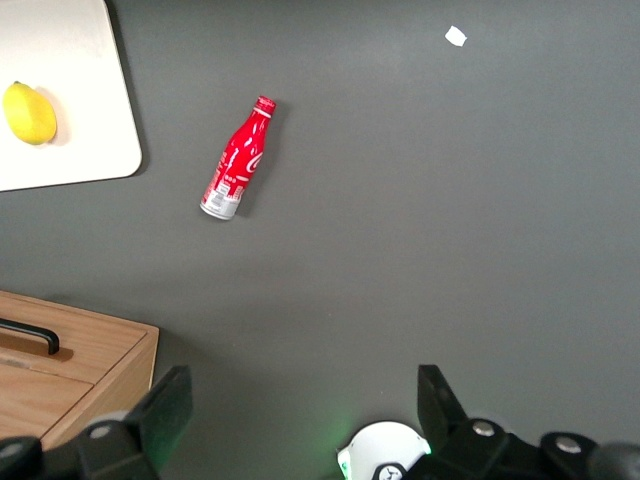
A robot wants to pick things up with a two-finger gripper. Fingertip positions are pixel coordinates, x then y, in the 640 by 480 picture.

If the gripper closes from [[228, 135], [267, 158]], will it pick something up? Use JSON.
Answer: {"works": true}

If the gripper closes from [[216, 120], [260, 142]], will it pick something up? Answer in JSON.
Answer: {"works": false, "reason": "finger_hits_object"}

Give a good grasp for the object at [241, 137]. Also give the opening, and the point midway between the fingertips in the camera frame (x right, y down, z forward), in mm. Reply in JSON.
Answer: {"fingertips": [[221, 146], [264, 168]], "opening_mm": 72, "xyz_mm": [-123, -125, 581]}

